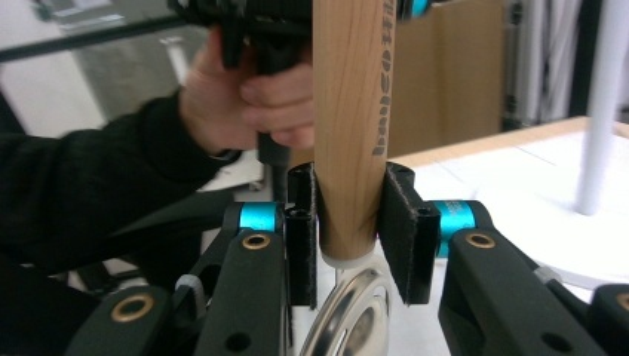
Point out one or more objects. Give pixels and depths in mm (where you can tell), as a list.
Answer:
- handle [349, 149]: 90 mm
- wheel [353, 318]

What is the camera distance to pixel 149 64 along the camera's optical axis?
2.388 meters

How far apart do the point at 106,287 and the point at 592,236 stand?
61.23 inches

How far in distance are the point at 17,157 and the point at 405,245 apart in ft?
1.262

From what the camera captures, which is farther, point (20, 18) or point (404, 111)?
point (20, 18)

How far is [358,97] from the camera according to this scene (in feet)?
0.280

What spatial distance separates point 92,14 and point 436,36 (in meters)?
2.443

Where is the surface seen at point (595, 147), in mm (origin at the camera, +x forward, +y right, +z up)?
(293, 259, 28)

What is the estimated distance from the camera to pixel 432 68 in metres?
1.695

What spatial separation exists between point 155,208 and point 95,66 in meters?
2.598

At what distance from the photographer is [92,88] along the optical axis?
7.804ft

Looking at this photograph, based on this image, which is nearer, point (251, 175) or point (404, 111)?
point (404, 111)

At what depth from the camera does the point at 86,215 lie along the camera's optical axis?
1.054 ft

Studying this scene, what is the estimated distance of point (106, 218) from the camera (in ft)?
1.068

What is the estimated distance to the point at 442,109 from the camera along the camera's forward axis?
5.894 feet

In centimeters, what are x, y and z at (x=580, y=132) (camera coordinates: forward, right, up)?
(52.6, 44.1, 7.6)

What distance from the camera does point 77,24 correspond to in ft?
7.829

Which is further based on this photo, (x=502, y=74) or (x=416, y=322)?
(x=502, y=74)
